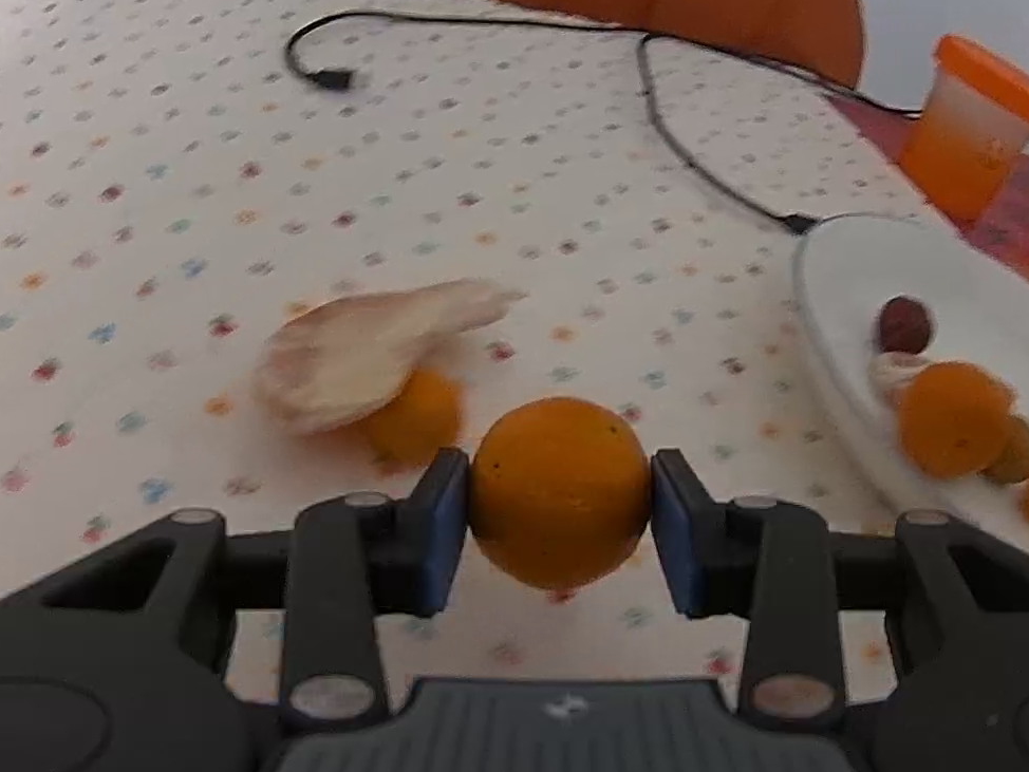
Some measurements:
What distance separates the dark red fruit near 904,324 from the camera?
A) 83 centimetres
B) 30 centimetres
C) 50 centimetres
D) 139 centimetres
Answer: B) 30 centimetres
